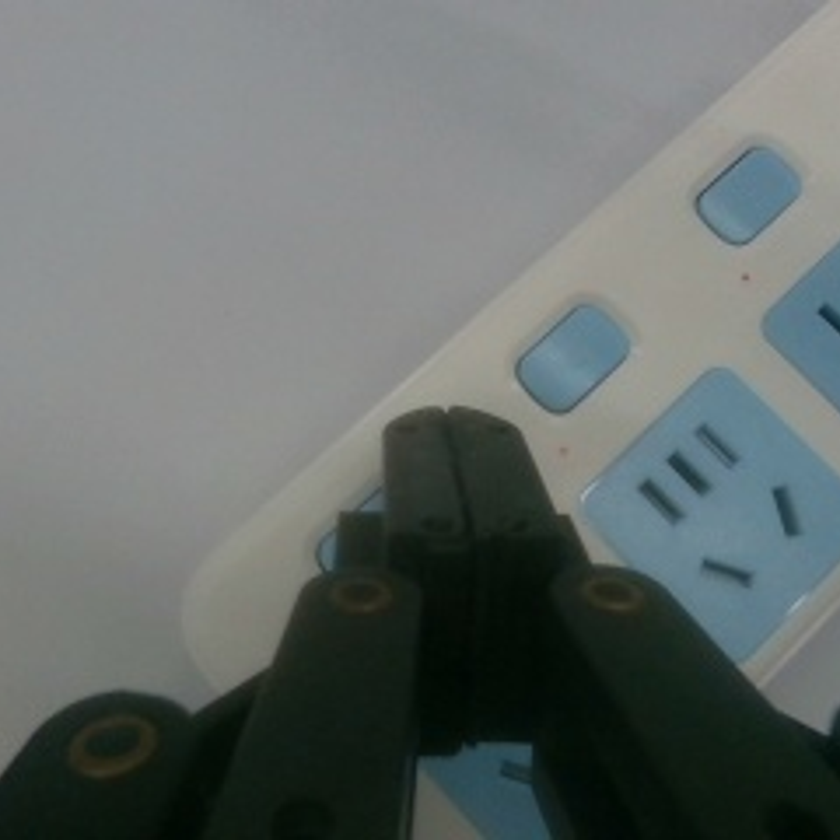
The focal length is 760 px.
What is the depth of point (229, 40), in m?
0.162
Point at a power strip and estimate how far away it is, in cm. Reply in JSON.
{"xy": [789, 330], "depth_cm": 12.2}
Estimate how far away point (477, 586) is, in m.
0.078
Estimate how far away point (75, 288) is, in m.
0.152
